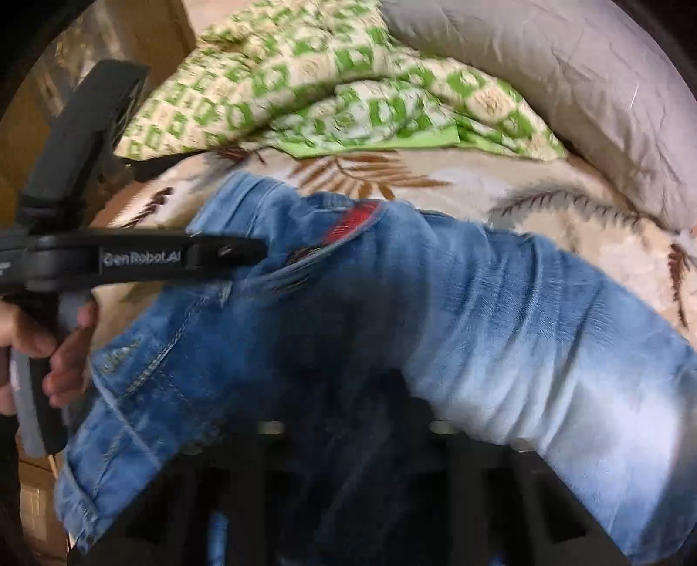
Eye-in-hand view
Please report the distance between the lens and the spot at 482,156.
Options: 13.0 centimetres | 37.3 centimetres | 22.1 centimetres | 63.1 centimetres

22.1 centimetres

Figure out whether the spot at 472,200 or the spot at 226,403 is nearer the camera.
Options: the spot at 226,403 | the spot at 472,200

the spot at 226,403

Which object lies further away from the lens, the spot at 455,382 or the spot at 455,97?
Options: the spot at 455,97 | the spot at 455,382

the spot at 455,97

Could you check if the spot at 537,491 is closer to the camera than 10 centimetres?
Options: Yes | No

Yes

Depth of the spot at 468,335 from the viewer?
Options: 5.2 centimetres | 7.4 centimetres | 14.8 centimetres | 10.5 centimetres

10.5 centimetres

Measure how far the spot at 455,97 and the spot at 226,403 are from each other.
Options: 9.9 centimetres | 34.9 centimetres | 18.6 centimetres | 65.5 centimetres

34.9 centimetres

